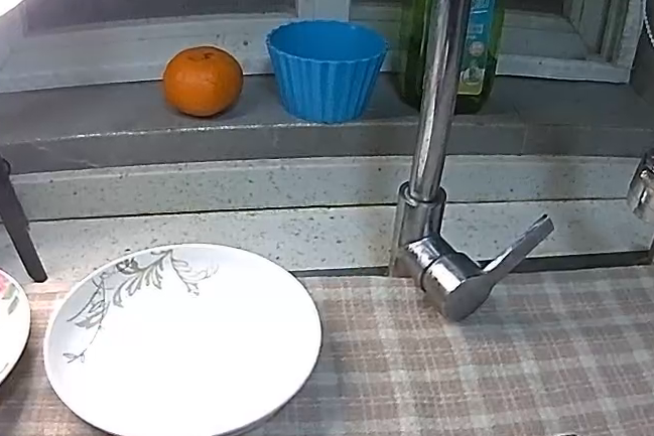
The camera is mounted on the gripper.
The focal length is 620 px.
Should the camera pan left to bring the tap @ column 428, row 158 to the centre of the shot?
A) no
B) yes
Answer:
A)
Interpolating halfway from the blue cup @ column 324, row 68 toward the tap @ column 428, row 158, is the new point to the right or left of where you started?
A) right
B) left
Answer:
A)
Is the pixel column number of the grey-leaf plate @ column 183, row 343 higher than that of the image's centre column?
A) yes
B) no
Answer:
B)
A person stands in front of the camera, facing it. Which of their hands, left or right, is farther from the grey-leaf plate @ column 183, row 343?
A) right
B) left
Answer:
B)
